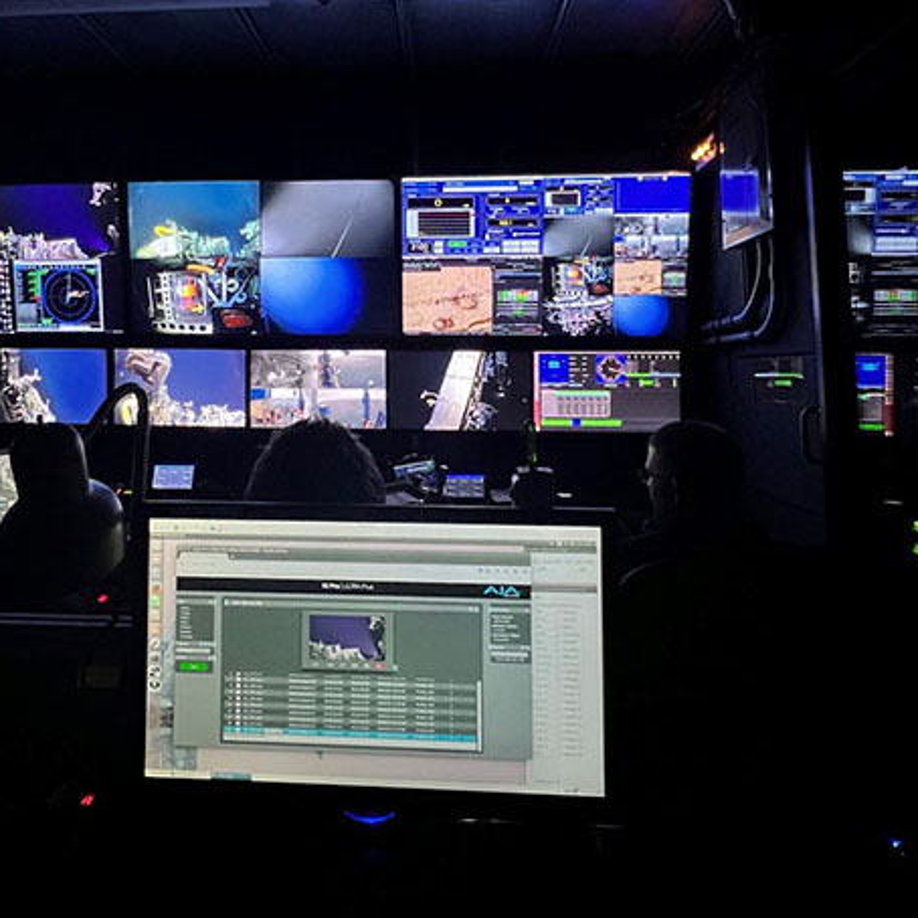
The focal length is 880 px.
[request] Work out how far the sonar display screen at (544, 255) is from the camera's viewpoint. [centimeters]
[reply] 313.5
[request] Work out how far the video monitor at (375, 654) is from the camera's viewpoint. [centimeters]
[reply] 106.0
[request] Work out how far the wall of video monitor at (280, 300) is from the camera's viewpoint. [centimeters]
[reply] 319.7
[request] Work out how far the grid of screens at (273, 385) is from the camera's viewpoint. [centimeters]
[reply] 324.3
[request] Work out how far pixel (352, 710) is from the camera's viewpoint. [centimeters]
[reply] 106.2
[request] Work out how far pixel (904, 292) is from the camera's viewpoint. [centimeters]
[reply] 278.8
